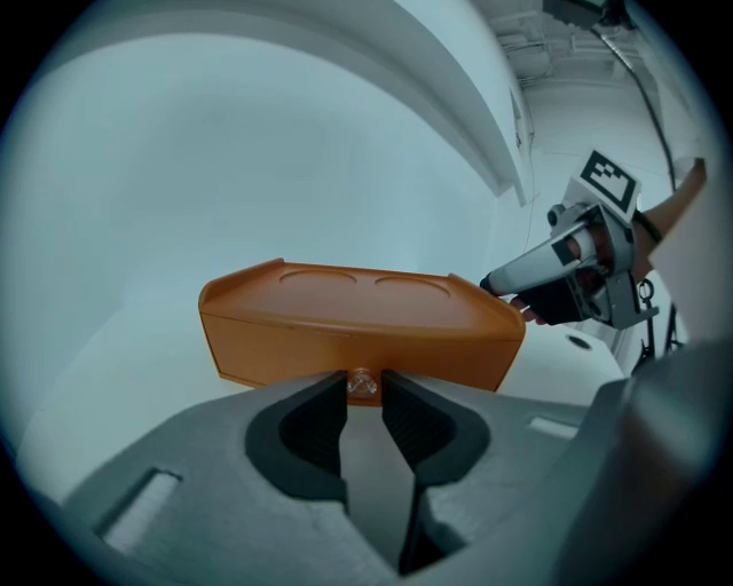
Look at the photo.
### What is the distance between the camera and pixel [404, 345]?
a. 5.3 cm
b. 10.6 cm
b. 10.6 cm

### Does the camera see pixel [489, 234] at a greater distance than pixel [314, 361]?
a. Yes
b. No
a. Yes

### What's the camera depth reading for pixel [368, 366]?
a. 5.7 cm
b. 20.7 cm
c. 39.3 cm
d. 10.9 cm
d. 10.9 cm

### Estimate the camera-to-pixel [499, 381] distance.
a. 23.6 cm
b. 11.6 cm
b. 11.6 cm

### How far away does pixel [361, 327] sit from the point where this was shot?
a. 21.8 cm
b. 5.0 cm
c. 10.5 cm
c. 10.5 cm

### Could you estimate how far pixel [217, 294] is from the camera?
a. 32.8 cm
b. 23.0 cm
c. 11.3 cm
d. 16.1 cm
c. 11.3 cm

